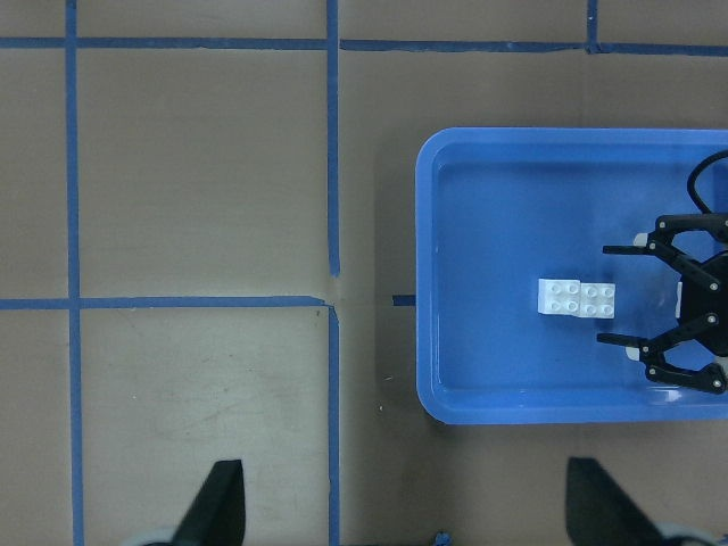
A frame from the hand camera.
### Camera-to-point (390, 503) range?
50.6 centimeters

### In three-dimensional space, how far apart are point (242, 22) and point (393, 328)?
32.0 centimeters

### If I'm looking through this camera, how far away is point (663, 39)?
50.4 centimeters

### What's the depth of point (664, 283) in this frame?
50.8 centimeters

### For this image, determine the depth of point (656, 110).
50.5 centimeters

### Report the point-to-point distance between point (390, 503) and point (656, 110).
45.6 centimeters

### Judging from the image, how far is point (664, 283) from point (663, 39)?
23.6 centimeters

